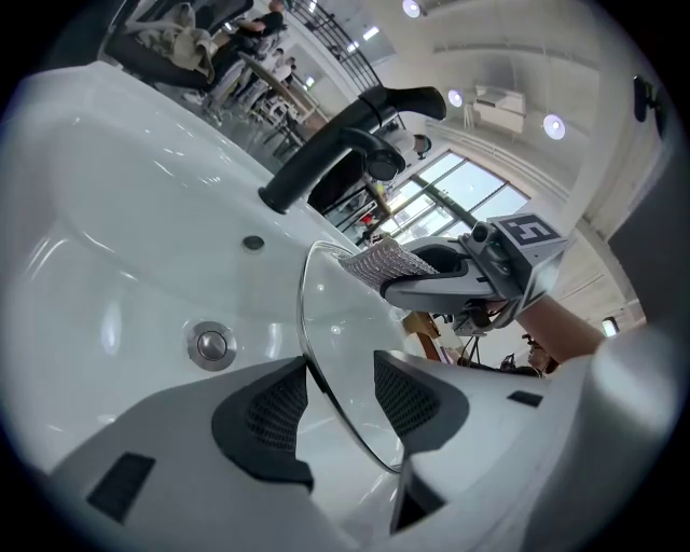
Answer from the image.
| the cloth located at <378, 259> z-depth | 0.13 m |
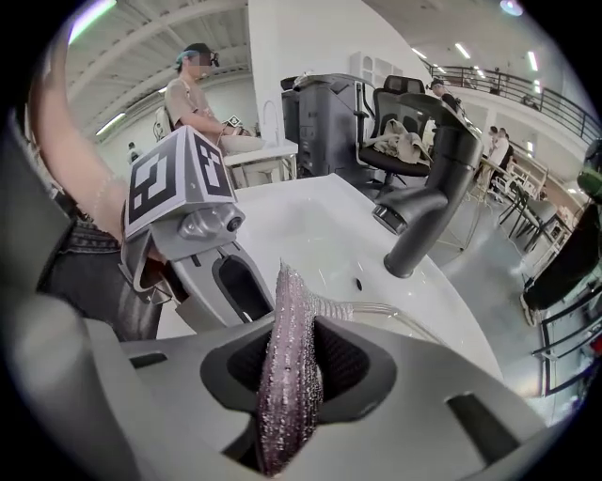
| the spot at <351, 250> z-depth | 0.22 m |
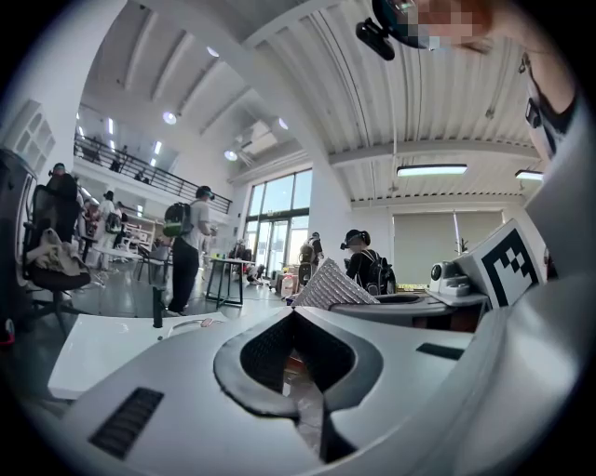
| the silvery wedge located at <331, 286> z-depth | 0.14 m |
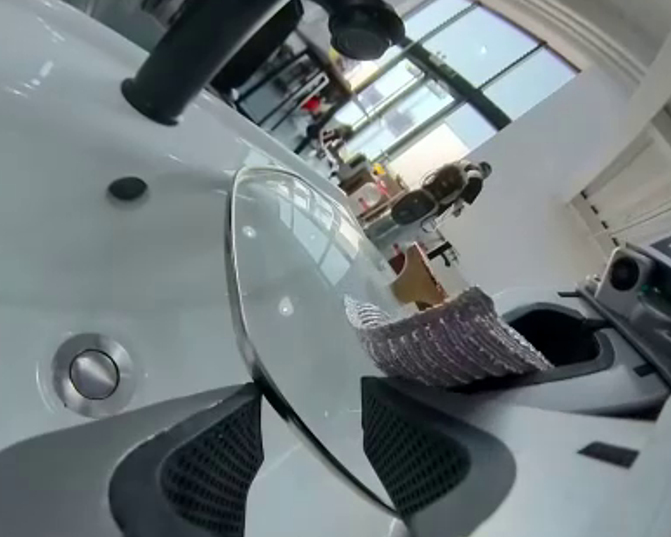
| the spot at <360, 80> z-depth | 4.32 m |
